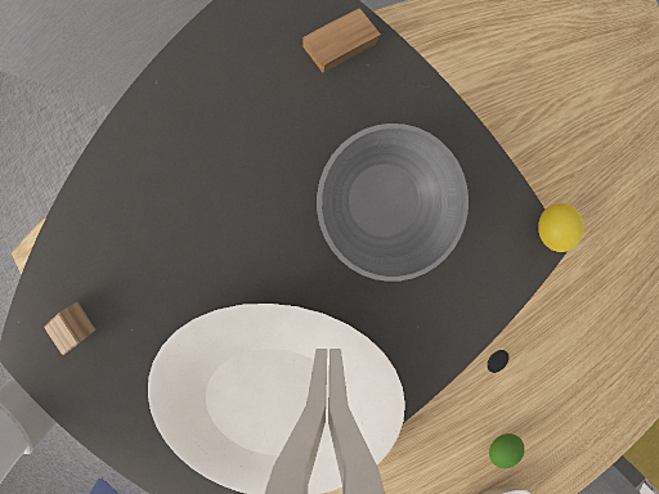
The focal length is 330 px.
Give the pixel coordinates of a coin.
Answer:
[497, 360]

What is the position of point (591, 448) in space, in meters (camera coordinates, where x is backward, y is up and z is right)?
(-0.318, -0.311, 0.405)

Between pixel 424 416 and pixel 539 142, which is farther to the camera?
pixel 424 416

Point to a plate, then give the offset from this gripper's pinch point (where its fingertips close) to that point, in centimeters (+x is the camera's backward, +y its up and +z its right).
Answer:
[260,389], offset (-11.6, -6.9, -5.4)

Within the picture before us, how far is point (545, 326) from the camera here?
25.7cm

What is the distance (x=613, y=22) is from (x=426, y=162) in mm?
322

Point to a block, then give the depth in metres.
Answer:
[340, 40], 0.183 metres

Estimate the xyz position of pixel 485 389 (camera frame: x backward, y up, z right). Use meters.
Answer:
(-0.264, -0.134, 0.148)

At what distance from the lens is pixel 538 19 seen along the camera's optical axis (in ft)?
0.660

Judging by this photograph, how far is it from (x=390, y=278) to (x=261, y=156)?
116mm

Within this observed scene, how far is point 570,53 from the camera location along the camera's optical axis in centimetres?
20.9

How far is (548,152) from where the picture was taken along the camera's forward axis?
22.5 cm

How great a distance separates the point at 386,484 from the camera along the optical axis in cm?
28.0

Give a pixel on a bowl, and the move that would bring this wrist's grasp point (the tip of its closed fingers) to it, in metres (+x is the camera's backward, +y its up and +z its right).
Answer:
(393, 202), offset (-0.096, 0.074, 0.044)

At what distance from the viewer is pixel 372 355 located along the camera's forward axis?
221mm

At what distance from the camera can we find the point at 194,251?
219 millimetres

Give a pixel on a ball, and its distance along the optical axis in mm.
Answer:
(560,227), 202 mm

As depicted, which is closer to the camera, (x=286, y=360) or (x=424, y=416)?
(x=286, y=360)

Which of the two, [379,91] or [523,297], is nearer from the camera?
[379,91]

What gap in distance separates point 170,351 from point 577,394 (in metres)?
0.431

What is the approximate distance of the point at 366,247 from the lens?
21.5 centimetres

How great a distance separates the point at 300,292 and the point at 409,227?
3.54 inches
